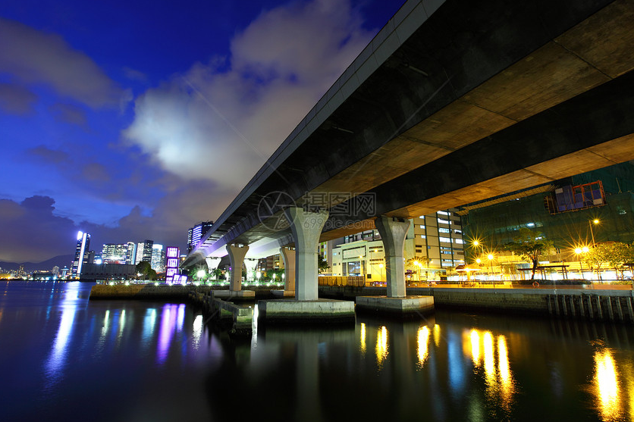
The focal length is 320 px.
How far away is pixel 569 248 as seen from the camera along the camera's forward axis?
67239mm

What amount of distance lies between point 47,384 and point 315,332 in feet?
51.4

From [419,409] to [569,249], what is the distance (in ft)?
250

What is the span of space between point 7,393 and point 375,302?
97.8ft

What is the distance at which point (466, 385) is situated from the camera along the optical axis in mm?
12016

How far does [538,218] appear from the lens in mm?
74128

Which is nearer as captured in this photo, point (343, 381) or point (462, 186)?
point (343, 381)

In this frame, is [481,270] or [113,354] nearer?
[113,354]

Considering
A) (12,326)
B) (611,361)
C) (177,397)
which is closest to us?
(177,397)

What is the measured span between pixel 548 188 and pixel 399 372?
7602cm

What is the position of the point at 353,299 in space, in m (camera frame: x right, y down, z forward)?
(6.44, 15.55, 55.59)

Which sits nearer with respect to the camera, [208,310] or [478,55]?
[478,55]

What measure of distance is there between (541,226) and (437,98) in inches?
3036

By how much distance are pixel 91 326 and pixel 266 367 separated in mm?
24008

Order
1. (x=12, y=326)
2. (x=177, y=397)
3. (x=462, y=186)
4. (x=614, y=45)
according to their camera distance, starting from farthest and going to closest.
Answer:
(x=12, y=326) → (x=462, y=186) → (x=177, y=397) → (x=614, y=45)

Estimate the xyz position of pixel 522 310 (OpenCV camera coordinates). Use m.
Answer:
(21.12, 10.19, 32.54)

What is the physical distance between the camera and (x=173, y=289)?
232 ft

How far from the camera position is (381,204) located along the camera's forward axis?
108 ft

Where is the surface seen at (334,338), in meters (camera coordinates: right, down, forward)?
(1.23, 8.85, 22.03)

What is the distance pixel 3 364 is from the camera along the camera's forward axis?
1657cm

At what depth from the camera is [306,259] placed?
29.5m

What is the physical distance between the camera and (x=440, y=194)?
25.4 meters

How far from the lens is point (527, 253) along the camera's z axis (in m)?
50.2
